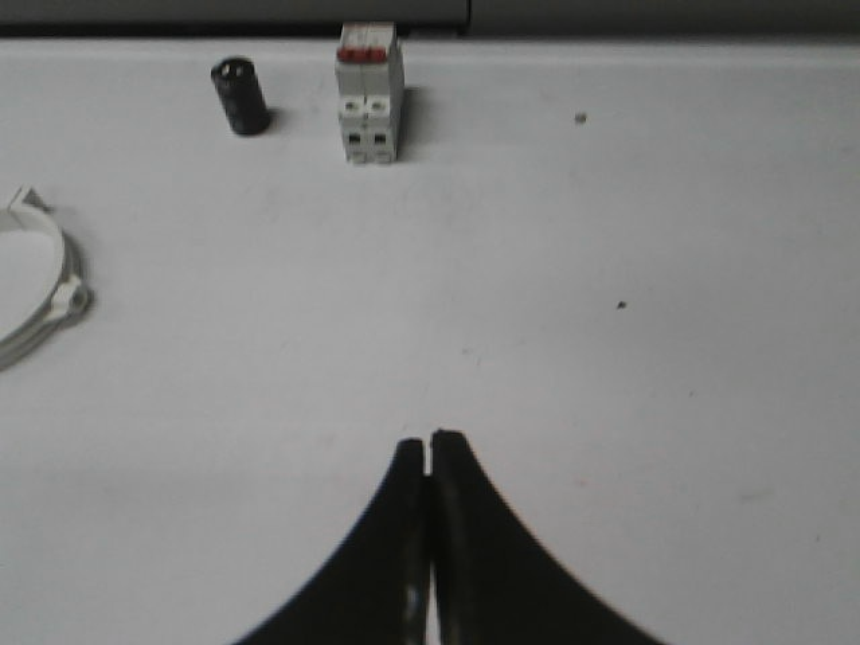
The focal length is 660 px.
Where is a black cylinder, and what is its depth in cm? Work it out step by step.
Pixel: (234, 77)
Edge pixels: (222, 102), (259, 90)
Span in the image = sqrt((259 - 222)^2 + (102 - 90)^2) = 39 px
Real span: about 2.7 cm
Distance = focal length * real span / span in the image = 660 * 2.7 / 39 = 45.7 cm
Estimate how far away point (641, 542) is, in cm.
31.7
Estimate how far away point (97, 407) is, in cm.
37.2
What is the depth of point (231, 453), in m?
0.353
